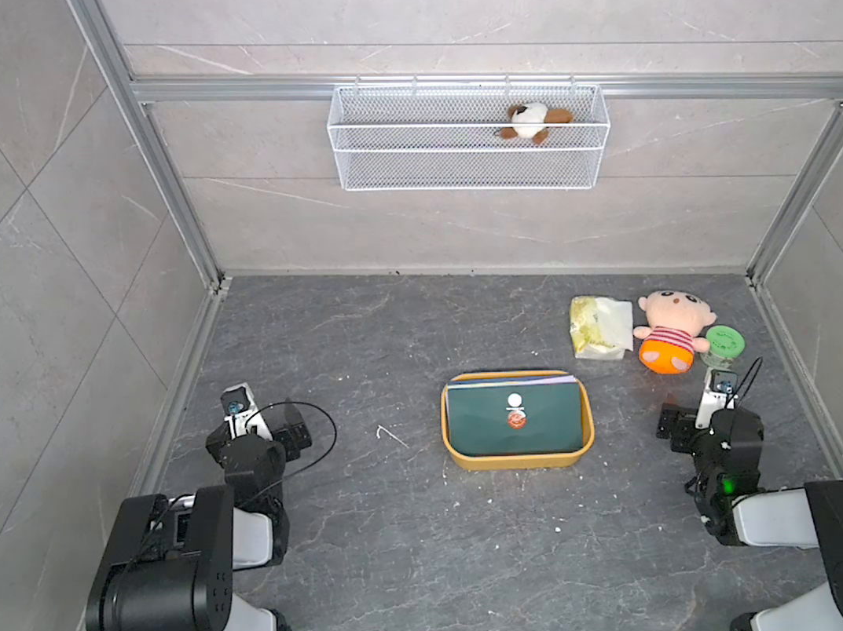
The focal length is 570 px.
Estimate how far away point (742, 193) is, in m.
1.12
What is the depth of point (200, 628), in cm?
44.5
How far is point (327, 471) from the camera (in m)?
0.95
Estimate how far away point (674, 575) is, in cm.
83.9
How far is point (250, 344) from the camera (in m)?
1.12
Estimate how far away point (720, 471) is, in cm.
73.1
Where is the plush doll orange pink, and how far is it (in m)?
(670, 341), 1.043 m
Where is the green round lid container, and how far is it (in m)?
(727, 344), 1.049 m
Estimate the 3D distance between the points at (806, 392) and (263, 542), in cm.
100.1
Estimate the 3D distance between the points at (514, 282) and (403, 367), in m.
0.31
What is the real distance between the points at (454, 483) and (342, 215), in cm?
57.1
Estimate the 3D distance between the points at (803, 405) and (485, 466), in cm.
60.9
